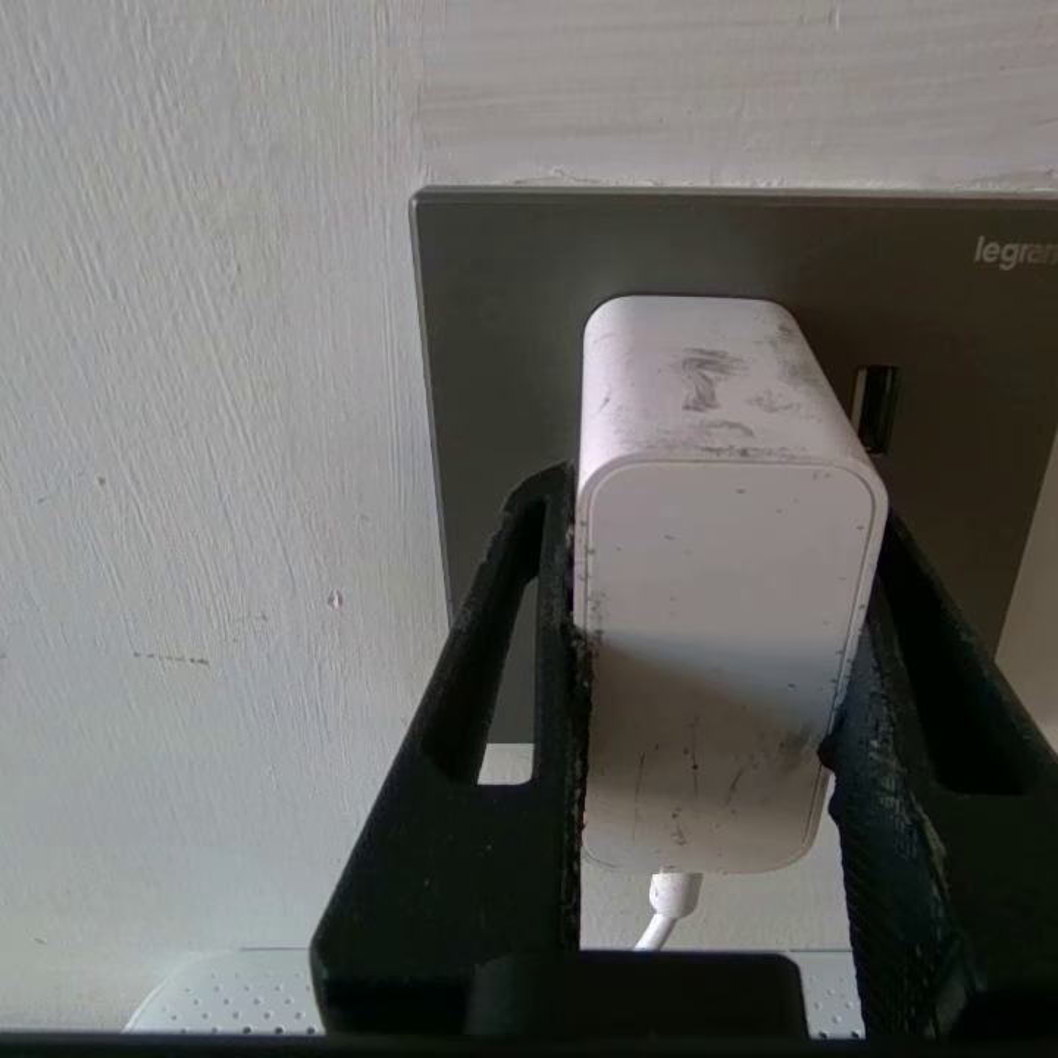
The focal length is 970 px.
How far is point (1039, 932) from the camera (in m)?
0.065
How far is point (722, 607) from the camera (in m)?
0.094
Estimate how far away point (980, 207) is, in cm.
11.8
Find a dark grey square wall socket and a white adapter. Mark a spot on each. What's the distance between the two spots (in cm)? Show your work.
Dark grey square wall socket: pixel (935, 284), depth: about 12.2 cm
White adapter: pixel (732, 490), depth: about 8.7 cm
Offset in the image plane: about 4.1 cm
Depth offset = 12.2 - 8.7 = 3.5 cm
Straight-line distance = sqrt(offset in the image plane^2 + depth offset^2) = sqrt(4.1^2 + 3.5^2) = 5.4 cm
